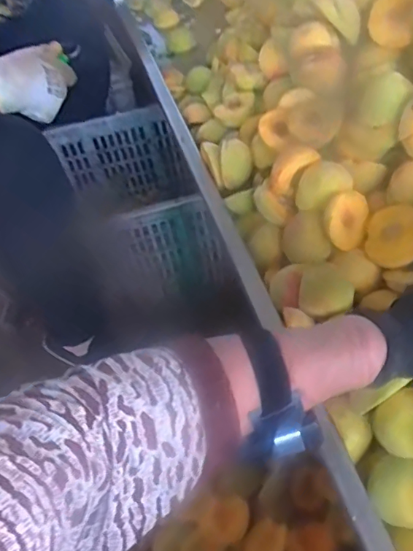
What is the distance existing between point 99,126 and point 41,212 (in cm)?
23.7

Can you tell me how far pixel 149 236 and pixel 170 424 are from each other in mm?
756

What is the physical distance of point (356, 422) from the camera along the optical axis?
1.353 feet

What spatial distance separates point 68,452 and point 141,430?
0.044 metres

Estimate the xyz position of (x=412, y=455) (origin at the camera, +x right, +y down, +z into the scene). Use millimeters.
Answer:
(168, 146, 371)

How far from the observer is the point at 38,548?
0.716ft

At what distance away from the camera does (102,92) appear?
1.363m

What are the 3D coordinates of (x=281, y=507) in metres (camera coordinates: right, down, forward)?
(0.097, 0.302, 0.599)

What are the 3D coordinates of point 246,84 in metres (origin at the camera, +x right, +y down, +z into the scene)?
(0.061, -0.267, 0.752)

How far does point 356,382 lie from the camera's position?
1.053 feet

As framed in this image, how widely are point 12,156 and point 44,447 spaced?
2.732 ft

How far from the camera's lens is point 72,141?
1.215m

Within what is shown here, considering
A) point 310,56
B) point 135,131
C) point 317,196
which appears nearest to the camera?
point 317,196

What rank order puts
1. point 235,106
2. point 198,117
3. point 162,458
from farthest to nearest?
point 198,117, point 235,106, point 162,458

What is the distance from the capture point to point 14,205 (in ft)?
3.726

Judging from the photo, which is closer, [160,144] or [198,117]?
[198,117]

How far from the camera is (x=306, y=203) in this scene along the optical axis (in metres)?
0.555

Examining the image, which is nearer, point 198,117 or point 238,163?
point 238,163

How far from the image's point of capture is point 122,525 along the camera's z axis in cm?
31.3

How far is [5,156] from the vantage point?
38.03 inches

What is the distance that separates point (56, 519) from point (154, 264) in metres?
0.862

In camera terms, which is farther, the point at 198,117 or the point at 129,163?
the point at 129,163

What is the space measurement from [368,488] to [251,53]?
2.109 feet
